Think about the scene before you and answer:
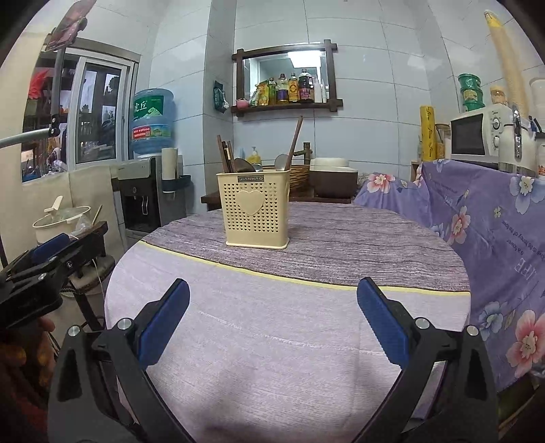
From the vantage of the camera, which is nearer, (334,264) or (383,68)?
(334,264)

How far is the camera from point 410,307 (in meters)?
0.21

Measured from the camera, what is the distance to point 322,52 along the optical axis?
111.3cm

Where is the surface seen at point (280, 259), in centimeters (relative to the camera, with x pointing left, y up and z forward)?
(-1.3, -7.2, 37.8)

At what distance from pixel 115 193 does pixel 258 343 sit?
1.26 meters

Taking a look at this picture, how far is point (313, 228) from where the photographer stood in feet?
1.75

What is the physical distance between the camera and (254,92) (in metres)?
1.26

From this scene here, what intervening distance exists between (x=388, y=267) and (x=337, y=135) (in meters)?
1.18

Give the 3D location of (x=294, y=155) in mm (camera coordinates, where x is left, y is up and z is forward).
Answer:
(-132, 393, 1244)

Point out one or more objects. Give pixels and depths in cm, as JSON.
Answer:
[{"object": "table", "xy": [289, 340], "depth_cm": 19.1}]

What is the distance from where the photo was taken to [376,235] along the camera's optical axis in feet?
1.51

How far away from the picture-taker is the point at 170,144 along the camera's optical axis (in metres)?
1.09

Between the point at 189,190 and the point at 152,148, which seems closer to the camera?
the point at 152,148

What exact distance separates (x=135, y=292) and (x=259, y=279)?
203mm

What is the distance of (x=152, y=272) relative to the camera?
1.060 ft

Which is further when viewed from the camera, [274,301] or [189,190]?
[189,190]

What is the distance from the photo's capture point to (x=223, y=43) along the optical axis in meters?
1.08

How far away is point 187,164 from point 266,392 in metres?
1.24
